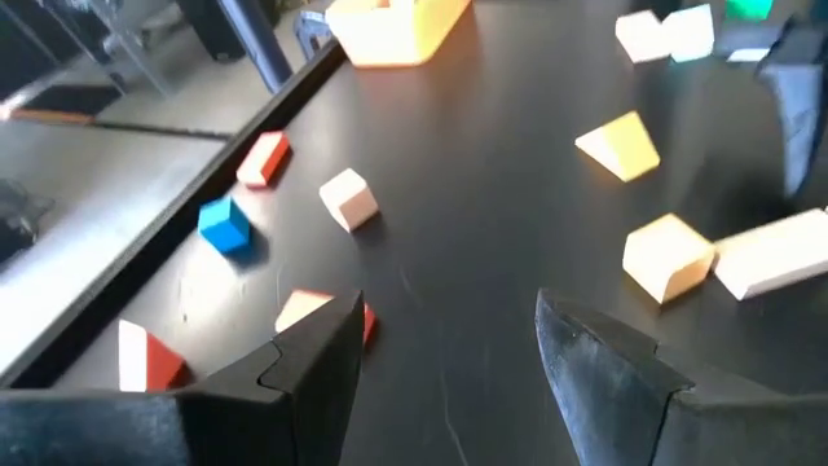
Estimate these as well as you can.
**Question:** Forward gap along the gripper's axis between gripper tips and the orange-red block at (x=254, y=174) in centimeters? Number only.
**Answer:** 30.7

**Question:** How far is the orange-red block at (x=254, y=174) displaced sideways from the gripper fingers in centimeters?
**Answer:** 17.0 to the left

**Question:** Please report the left/right offset of the tan cube at (x=668, y=253) from the gripper. Give it in centimeters.
**Answer:** 12.2 to the right

**Question:** What's the along-axis gap between the gripper tips and the tan cube at (x=668, y=253) in centimeters? Number only.
**Answer:** 10.8

